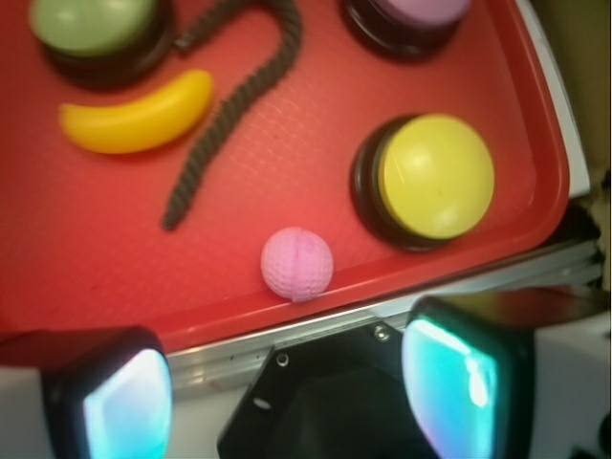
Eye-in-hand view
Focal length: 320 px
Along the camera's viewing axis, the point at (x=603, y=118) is 9.0 in out.
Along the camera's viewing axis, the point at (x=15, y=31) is 7.2 in out.
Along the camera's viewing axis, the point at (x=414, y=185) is 6.7 in out.
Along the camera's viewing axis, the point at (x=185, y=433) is 7.2 in out.
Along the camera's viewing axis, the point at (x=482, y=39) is 8.5 in out.
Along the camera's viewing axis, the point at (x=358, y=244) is 7.9 in out.
